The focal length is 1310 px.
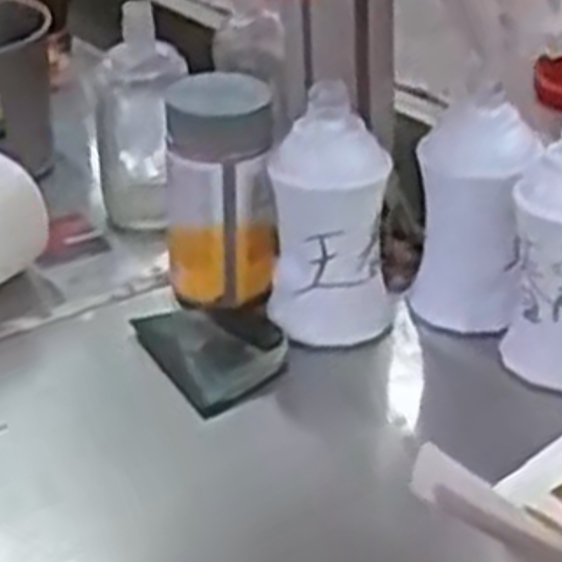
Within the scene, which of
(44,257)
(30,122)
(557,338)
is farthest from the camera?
(30,122)

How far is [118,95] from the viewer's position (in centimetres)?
72.2

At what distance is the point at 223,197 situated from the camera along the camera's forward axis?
0.63 metres

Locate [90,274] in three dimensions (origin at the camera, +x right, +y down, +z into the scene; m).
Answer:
(-0.103, -0.003, 0.702)

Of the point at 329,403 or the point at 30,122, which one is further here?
the point at 30,122

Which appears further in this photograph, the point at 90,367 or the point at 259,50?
the point at 259,50

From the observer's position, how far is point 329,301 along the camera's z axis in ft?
2.04

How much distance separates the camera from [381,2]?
2.146 feet

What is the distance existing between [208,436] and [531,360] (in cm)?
15.0

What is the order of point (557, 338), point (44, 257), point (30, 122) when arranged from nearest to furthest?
point (557, 338), point (44, 257), point (30, 122)

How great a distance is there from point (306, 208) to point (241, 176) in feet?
0.13

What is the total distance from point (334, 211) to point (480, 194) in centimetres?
7.0

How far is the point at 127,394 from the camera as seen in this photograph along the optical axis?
0.61 meters

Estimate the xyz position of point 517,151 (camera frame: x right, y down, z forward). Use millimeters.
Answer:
(107, -59, 612)

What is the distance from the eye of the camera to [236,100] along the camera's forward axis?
0.60 metres

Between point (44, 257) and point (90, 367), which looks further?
point (44, 257)

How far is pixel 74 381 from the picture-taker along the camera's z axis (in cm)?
61.2

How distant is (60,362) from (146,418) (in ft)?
0.17

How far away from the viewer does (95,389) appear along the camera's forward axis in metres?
0.60

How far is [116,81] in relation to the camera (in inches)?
28.15

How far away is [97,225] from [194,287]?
0.314 feet

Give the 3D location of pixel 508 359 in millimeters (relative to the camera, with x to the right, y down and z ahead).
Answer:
(102, 35, 605)

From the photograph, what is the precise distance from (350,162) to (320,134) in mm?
19
